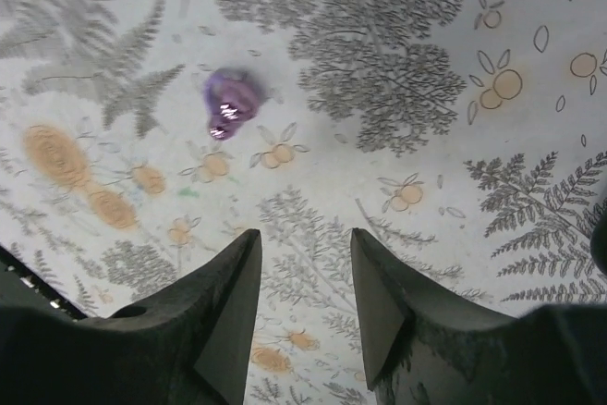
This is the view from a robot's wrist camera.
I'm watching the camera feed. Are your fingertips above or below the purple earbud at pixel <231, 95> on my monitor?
Below.
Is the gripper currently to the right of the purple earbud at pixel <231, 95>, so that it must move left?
Yep.
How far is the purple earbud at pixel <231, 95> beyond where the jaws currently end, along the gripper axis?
Approximately 6 cm.
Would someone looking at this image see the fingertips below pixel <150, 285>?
Nope.
